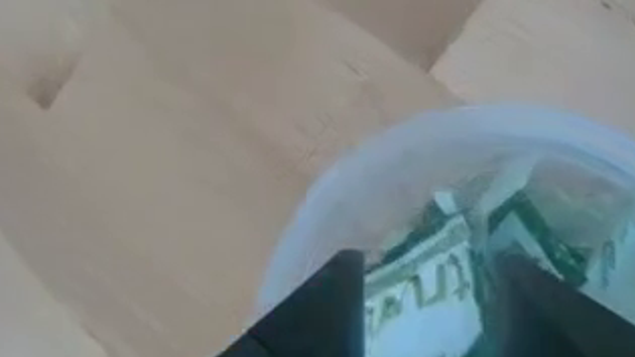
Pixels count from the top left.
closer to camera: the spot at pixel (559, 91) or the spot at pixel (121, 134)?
the spot at pixel (559, 91)
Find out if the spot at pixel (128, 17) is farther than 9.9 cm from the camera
yes
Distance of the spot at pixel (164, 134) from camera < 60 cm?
yes
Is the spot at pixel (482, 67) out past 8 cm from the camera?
yes
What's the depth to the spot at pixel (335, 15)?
approximately 21.1 cm
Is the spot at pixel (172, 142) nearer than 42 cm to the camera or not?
yes
